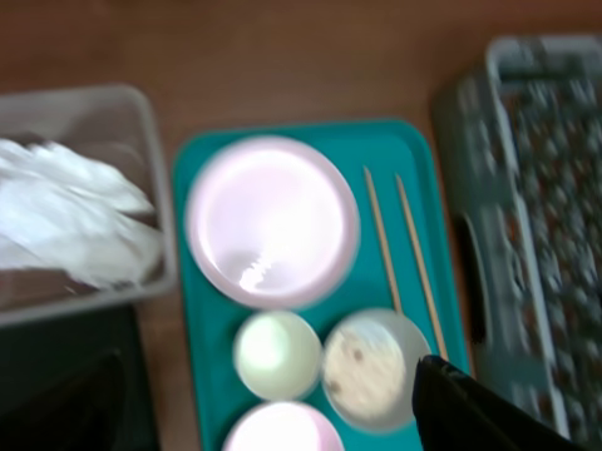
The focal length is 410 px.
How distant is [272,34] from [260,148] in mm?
163

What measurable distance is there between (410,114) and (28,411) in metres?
0.537

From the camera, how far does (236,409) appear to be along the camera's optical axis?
42.2cm

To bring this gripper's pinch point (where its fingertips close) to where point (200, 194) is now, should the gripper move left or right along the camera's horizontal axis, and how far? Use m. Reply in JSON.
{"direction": "left", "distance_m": 0.099}

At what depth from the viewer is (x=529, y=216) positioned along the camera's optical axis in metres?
0.532

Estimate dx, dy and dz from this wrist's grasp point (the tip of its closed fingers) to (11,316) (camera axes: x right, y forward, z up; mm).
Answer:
(-229, 220, -41)

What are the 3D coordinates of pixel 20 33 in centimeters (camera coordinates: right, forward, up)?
(-31.5, 43.2, 21.7)

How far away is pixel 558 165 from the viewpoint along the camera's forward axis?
55.5 centimetres

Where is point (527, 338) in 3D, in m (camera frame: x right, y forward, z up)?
(0.229, 0.428, -0.115)

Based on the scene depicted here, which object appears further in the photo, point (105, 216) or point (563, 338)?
point (563, 338)

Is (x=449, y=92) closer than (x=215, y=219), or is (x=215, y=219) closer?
(x=215, y=219)

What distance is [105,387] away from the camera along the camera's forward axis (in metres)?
0.089

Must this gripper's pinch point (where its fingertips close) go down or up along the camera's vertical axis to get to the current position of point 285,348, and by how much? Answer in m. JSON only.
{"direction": "down", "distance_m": 0.098}

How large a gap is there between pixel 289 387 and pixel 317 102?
0.333 metres

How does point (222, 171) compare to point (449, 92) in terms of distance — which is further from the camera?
point (449, 92)

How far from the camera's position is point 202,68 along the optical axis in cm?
47.7

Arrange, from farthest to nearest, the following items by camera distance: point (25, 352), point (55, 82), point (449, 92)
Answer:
point (449, 92)
point (55, 82)
point (25, 352)

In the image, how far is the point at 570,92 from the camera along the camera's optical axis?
55.4 centimetres

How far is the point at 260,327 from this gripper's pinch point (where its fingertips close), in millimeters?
342

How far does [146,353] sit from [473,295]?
388 millimetres

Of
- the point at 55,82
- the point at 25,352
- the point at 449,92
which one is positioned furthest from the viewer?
the point at 449,92

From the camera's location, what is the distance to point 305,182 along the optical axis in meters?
0.466

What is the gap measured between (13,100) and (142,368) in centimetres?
27.4

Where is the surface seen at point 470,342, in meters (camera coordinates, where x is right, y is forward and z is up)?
(0.204, 0.504, -0.141)

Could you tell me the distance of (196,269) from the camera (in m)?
0.435

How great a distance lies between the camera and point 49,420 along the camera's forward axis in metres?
0.066

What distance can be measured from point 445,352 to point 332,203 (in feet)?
0.715
